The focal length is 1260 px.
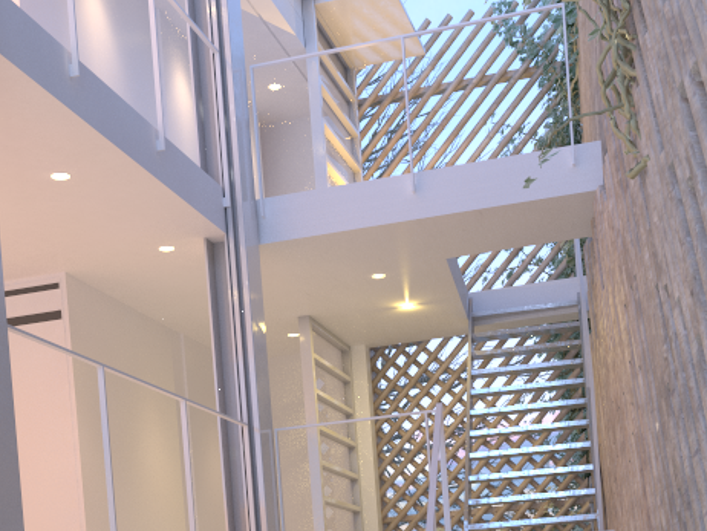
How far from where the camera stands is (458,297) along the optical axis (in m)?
5.85

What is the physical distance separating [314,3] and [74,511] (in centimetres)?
265

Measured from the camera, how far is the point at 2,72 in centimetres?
348

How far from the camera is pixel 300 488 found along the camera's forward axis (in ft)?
21.3

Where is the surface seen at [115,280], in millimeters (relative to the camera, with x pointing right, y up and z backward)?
(-938, -72, -5221)

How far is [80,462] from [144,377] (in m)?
0.80

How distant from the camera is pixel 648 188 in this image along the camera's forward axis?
249cm

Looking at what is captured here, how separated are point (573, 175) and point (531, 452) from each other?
120 cm

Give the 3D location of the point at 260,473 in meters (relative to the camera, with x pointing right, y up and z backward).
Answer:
(-0.33, -0.72, -4.53)

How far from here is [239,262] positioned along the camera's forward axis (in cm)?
477

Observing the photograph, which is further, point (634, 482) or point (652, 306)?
point (634, 482)

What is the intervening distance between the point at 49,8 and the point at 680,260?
3.29 metres

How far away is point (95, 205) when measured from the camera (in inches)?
174

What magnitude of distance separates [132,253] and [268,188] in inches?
81.7

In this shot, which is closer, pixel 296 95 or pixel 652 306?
pixel 652 306

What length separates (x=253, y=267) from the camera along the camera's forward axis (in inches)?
189

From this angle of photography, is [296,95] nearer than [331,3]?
No

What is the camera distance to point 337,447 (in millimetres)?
6210

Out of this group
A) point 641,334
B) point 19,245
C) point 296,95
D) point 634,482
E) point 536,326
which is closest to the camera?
point 641,334

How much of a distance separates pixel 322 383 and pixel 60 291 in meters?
1.51

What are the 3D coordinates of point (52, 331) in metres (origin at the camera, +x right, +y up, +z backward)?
(-1.15, -0.25, -5.02)

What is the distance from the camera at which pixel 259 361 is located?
469cm

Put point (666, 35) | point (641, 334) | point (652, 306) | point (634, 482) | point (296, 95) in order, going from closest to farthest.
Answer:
1. point (666, 35)
2. point (652, 306)
3. point (641, 334)
4. point (634, 482)
5. point (296, 95)
